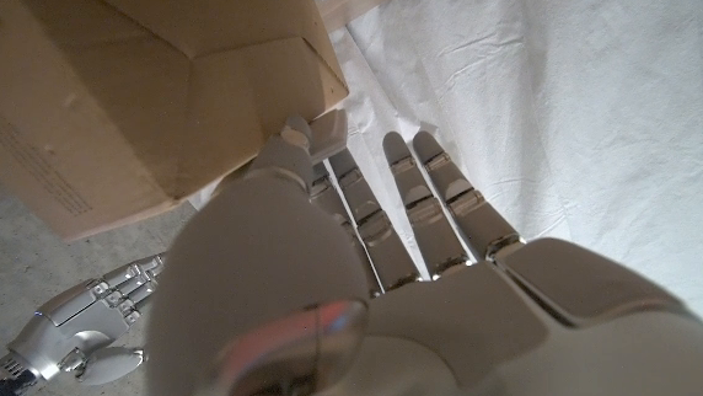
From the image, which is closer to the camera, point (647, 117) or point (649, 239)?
point (647, 117)

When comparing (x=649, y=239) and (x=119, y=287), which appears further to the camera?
(x=649, y=239)

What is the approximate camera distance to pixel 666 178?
1.578ft

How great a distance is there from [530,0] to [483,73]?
11.4cm

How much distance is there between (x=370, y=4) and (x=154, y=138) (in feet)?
1.51

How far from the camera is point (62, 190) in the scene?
5.17 inches

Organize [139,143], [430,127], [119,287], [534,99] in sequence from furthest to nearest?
[430,127] > [534,99] > [119,287] > [139,143]

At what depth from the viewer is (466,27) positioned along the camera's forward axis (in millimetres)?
497

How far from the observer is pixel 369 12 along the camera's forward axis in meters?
0.53

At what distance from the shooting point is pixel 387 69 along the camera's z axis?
570 mm

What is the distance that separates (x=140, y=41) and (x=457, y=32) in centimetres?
53.7

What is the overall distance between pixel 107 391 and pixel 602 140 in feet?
4.04

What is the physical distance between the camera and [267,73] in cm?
13.9

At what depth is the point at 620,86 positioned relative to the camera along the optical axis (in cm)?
44.4

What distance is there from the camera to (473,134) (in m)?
0.57

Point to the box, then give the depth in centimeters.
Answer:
(134, 79), 9.8 centimeters

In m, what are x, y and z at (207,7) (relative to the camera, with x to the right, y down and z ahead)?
(-0.059, -0.071, 0.116)

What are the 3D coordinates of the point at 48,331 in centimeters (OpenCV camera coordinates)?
(-38.0, 15.5, 35.3)
